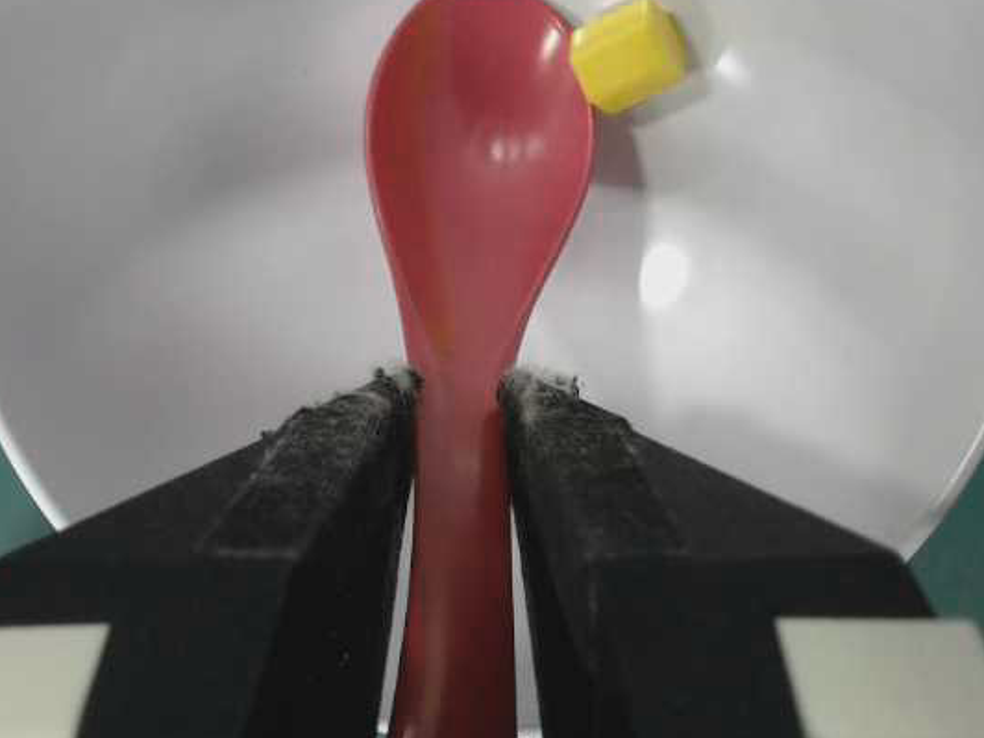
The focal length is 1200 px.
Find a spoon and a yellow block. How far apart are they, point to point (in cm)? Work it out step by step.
Spoon: at (478, 117), depth ≈ 18.8 cm
Yellow block: at (629, 52), depth ≈ 18.4 cm
Difference across the image ≈ 2.5 cm
Depth difference = 18.8 − 18.4 = 0.4 cm
Straight-line distance = √(difference across the image² + depth difference²) = √(2.5² + 0.4²) = 2.5 cm
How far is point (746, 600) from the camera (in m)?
0.082
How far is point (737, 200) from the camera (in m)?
0.191
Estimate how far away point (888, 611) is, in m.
0.080
